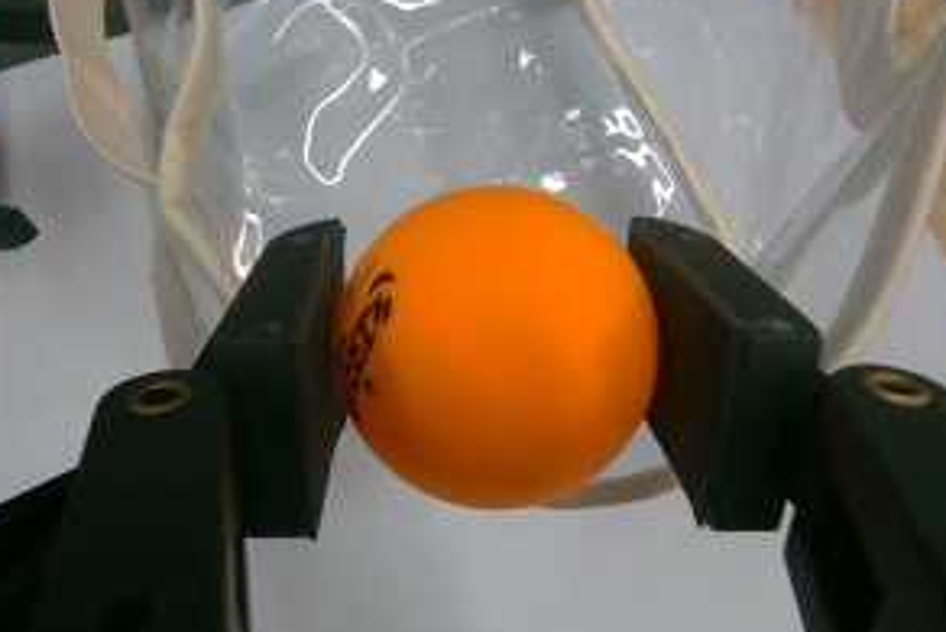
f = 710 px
how wide would u say the orange ball at column 497, row 319 is
Give it in centimeters. Roughly is fine.
Answer:
~4 cm.
